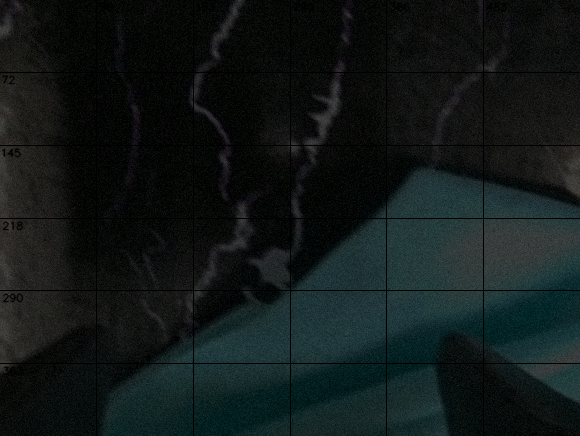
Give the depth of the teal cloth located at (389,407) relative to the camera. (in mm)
159 mm
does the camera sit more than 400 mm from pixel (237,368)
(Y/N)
N
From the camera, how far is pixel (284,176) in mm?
167 mm
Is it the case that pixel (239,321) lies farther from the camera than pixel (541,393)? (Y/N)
Y
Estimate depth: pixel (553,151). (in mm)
174 mm
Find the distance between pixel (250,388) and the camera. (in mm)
166 mm
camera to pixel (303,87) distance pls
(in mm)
161 mm
